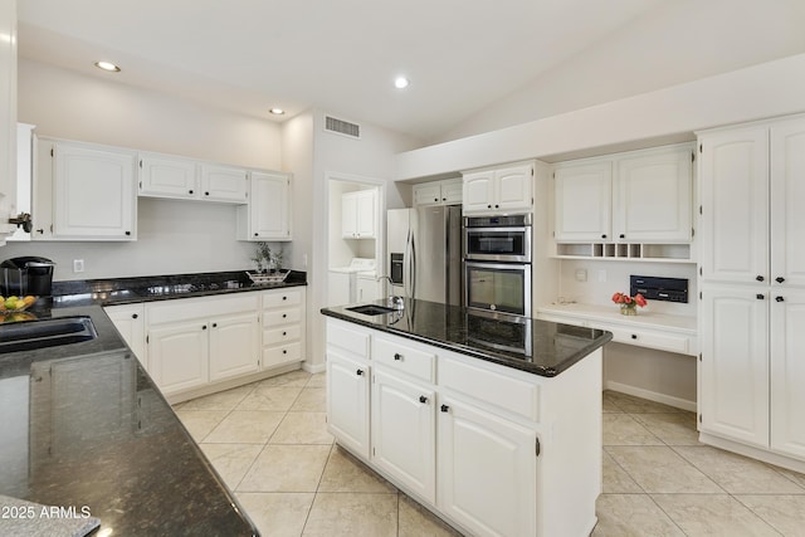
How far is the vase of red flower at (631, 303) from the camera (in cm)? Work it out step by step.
Edges: (612, 300), (647, 302)
True size ≈ 30.5 cm
Size in the image = sqrt((647 - 612)^2 + (302 - 300)^2) = 35 px
Focal length ≈ 370 px
Depth = focal length * true size / size in the image = 370 * 30.5 / 35 = 322.4 cm
